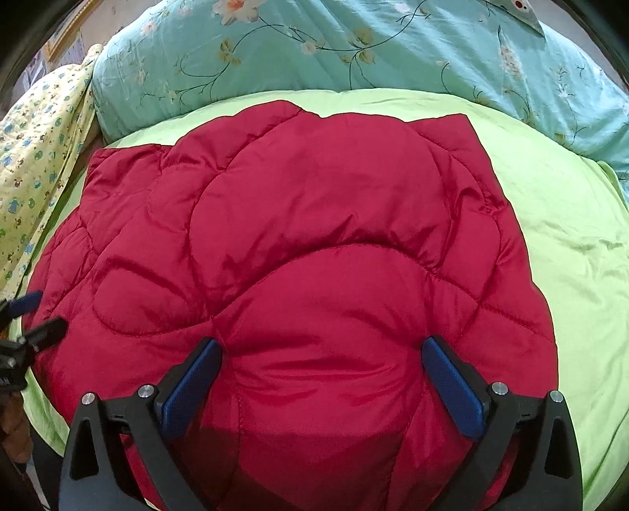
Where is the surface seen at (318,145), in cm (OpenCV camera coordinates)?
(-0.1, -7.2, 12.8)

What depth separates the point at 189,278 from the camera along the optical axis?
11.1cm

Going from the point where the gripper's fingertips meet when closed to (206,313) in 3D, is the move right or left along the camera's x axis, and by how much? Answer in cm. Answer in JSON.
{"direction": "left", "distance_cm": 5.7}

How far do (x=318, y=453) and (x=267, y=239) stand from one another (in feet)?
0.32

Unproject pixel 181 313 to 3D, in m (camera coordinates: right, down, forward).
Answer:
(-0.069, 0.021, 0.105)

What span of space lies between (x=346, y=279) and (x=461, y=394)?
0.222ft

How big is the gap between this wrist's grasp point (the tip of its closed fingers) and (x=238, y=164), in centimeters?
11.3

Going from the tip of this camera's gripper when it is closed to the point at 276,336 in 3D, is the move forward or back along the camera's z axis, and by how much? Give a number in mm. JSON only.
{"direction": "back", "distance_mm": 29}

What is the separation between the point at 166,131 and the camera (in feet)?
1.28

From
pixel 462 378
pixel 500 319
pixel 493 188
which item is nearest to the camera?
pixel 462 378

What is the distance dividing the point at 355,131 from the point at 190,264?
4.92 inches

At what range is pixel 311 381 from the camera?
0.09 m

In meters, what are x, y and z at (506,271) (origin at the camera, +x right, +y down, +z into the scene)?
(0.104, 0.001, 0.105)

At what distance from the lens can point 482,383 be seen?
2.56 inches

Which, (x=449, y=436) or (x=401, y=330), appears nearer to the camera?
(x=449, y=436)

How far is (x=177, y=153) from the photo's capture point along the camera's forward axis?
16.3cm

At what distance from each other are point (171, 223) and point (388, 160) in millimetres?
129

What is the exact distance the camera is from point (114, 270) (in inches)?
4.09

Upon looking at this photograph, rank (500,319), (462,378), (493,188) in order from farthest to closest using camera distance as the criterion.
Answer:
(493,188) > (500,319) > (462,378)

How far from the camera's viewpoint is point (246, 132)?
153mm

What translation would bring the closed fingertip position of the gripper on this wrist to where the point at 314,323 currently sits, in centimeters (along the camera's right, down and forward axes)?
(-0.3, -1.4, -3.0)

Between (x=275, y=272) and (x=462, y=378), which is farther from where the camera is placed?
(x=275, y=272)

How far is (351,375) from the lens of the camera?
9.4cm

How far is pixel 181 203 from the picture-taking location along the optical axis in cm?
12.7

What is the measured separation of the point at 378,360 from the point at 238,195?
0.350 feet

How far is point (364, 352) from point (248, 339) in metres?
0.05
